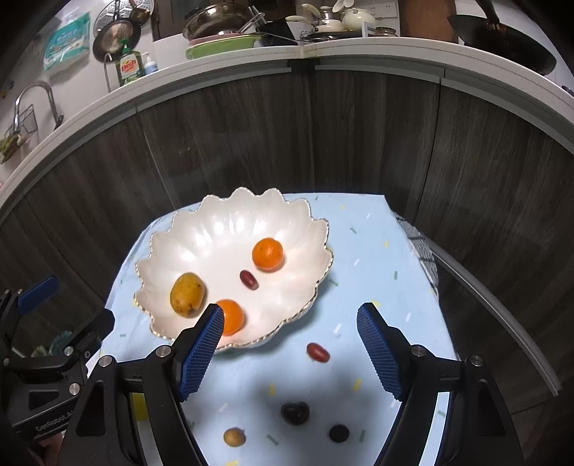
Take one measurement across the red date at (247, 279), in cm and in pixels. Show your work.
True span ≈ 3.4 cm
Edge pixels: (240, 271), (256, 289)
Span in the image = sqrt((256 - 240)^2 + (289 - 271)^2) = 24 px
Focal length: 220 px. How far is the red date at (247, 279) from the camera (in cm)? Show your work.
Depth = focal length * true span / span in the image = 220 * 3.4 / 24 = 31.2 cm
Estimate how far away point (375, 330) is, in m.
0.089
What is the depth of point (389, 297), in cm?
27.5
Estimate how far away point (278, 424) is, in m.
0.181
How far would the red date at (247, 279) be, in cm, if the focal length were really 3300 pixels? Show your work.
Depth = focal length * true span / span in the image = 3300 * 3.4 / 24 = 467.5 cm
